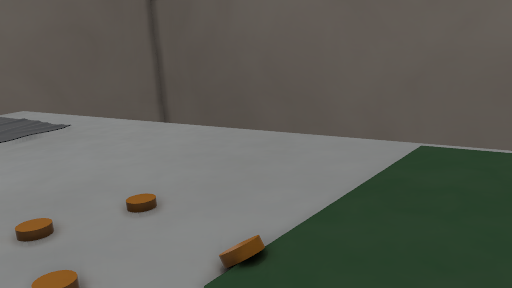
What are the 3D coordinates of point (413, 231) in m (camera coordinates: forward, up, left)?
(0.308, -0.056, -0.101)

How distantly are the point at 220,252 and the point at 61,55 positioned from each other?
160.7cm

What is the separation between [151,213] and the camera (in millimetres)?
399

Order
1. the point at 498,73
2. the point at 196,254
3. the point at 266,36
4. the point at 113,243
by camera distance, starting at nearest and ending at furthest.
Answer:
the point at 196,254
the point at 113,243
the point at 498,73
the point at 266,36

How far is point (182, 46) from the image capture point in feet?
6.422

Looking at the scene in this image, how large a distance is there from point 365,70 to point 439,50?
231mm

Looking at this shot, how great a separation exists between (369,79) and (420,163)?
1080mm

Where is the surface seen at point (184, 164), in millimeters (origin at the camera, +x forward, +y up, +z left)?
(544, -23, 81)

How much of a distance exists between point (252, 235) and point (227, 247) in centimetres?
2.4

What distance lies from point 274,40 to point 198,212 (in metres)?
1.354

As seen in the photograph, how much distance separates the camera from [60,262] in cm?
32.1

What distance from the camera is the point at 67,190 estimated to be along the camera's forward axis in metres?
0.480

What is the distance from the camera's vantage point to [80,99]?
5.896 ft

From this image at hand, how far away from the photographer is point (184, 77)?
6.531ft

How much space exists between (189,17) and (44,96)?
24.44 inches

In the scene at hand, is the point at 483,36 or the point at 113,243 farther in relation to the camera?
the point at 483,36

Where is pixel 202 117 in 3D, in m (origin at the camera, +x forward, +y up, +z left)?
(1.979, 0.109, 0.220)

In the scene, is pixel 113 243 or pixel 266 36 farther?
pixel 266 36

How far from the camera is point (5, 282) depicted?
0.980 feet

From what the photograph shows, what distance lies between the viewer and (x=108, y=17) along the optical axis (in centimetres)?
186.3

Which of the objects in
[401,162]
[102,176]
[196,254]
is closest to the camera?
[196,254]

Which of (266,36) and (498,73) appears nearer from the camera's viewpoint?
(498,73)

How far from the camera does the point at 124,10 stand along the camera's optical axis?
1.918 meters
